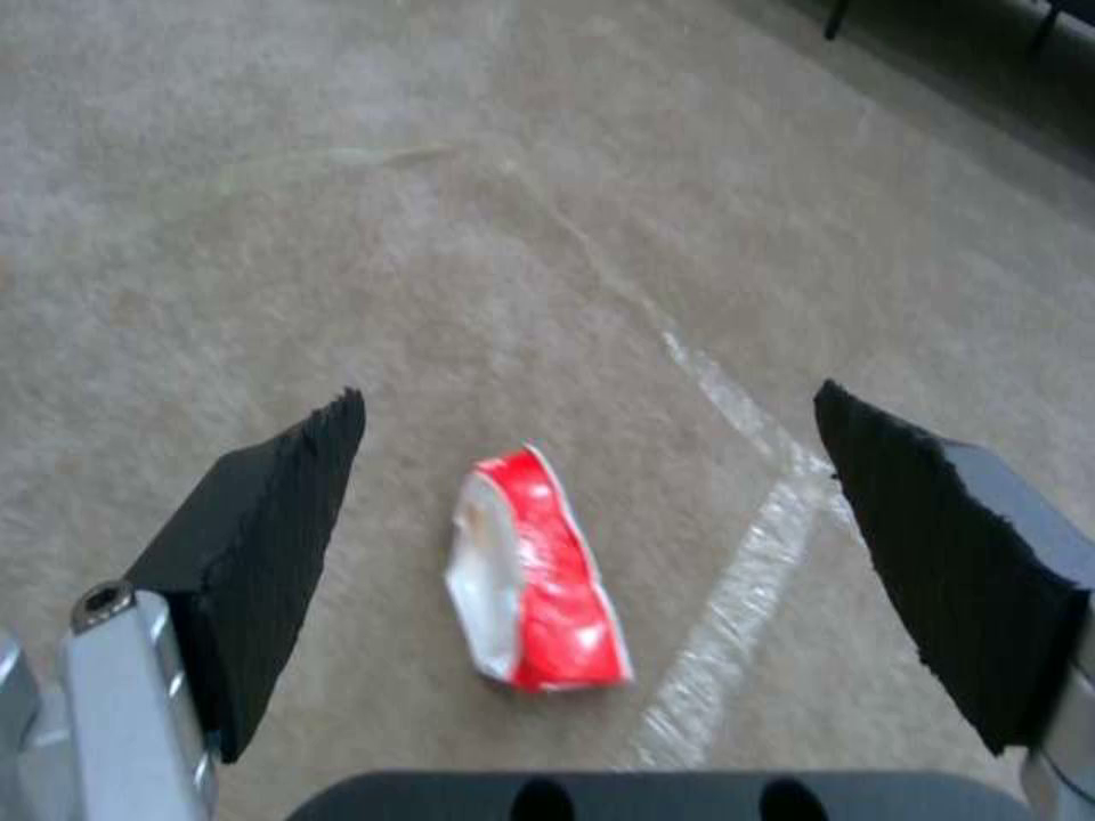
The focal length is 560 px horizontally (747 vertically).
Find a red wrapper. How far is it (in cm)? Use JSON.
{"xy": [536, 576], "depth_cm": 35.7}
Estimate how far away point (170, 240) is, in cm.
52.9
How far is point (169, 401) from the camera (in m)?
0.437
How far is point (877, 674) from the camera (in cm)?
43.5
